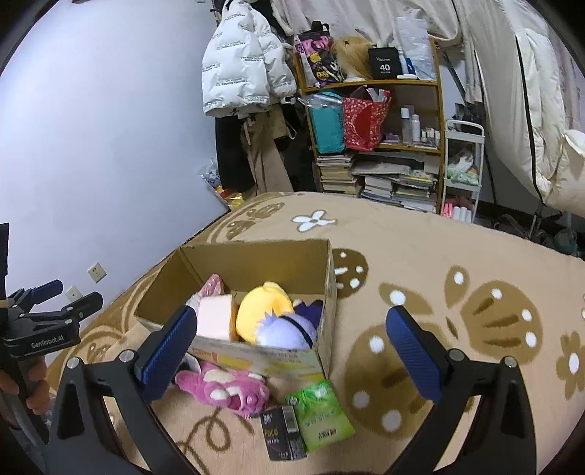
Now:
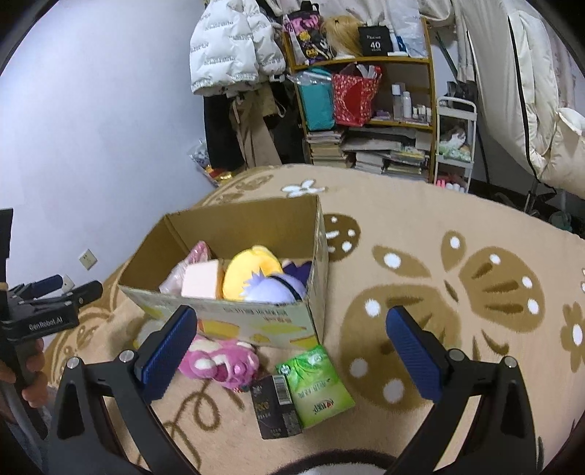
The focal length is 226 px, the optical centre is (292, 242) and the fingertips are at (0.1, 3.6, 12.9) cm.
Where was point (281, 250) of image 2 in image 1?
[292, 287]
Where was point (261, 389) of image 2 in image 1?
[271, 418]
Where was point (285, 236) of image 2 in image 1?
[295, 273]
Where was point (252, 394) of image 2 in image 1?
[262, 421]
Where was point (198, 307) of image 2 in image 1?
[215, 345]
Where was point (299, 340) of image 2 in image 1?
[307, 375]
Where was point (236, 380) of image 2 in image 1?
[248, 409]
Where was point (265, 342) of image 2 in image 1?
[275, 374]
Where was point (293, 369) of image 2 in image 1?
[300, 401]
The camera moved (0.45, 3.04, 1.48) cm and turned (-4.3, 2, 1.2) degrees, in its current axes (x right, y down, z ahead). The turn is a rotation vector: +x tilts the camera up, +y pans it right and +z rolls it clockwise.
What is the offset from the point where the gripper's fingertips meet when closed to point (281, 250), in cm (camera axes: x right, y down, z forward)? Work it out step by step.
Match in image 1: (292, 287)
Lens distortion: small
Corrected for the turn = (292, 287) rotated by (4.3, -2, -1.2) degrees = (285, 270)
Shift in y = 270 - 250 = 20 px
Pixels from centre = 270 - 242 = 28 px
Depth = (focal length * move down - pixels from centre * move ahead) / shift = (226 * 3.04 - 28 * 1.48) / 20 = (687.04 - 41.44) / 20 = 645.6 / 20 = 32.3 cm
Right of the camera = (x - centre x) * depth / focal length = (281 - 292) * 32.3 / 226 = -1.6 cm
Down from the camera = (y - centre y) * depth / focal length = (250 - 242) * 32.3 / 226 = 1.1 cm
Offset = (right, down, depth) - fingertips = (-1.6, 1.1, 32.3) - (0.1, 3.6, 12.9) = (-1.7, -2.5, 19.4) cm
Between the fingers? no
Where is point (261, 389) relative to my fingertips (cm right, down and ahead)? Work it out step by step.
Match in image 1: (271, 418)
Lens distortion: too large to triangulate
Depth by eye: about 18.2 cm
Right of the camera: about -2.9 cm
Down from the camera: about 14.1 cm
Offset = (right, down, depth) - fingertips = (-2.9, 14.1, 18.2) - (0.1, 3.6, 12.9) = (-3.0, 10.5, 5.3) cm
Between the fingers? no
